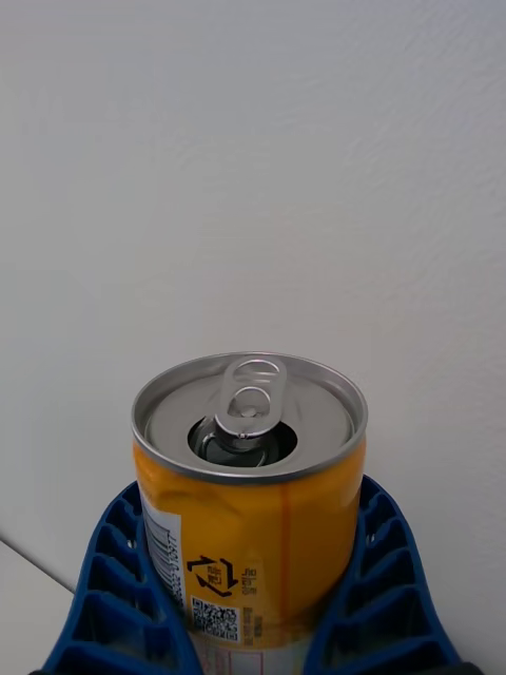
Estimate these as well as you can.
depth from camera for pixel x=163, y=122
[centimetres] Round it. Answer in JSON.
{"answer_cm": 23}
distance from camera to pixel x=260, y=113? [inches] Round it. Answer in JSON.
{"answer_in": 8}
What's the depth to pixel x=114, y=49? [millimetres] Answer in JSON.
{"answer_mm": 229}
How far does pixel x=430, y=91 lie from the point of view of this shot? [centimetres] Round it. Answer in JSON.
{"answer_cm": 16}
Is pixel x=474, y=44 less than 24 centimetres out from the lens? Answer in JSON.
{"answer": true}
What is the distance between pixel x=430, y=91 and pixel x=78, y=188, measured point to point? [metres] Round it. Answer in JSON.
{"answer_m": 0.22}
